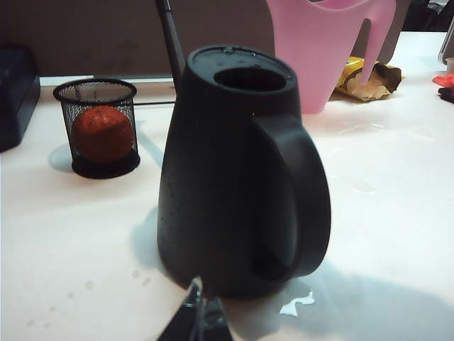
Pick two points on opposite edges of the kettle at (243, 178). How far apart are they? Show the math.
Real size ≈ 20.2 cm
Endpoints: (242, 47), (244, 297)
Size in pixels = √((244 − 242)² + (297 − 47)²) = 250 px
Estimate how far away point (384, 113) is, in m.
0.663
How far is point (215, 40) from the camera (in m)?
0.722
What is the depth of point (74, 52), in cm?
64.4
